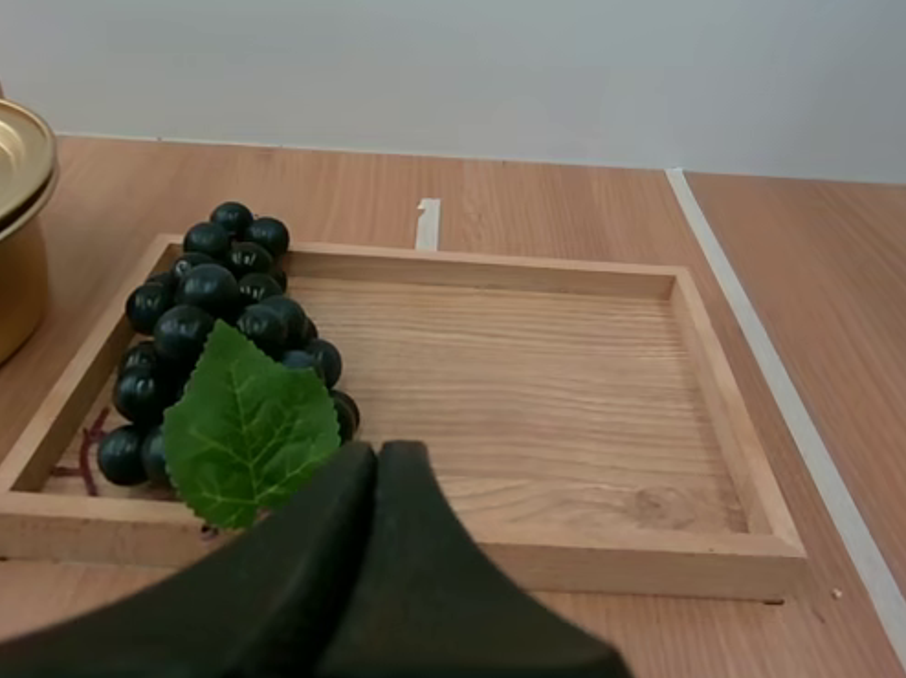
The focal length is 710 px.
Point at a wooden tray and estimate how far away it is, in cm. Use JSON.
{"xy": [565, 389], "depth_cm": 29.9}
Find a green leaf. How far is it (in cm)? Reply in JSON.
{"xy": [248, 435], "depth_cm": 22.0}
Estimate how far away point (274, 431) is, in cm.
22.4
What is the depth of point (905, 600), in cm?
23.8
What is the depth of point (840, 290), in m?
0.384
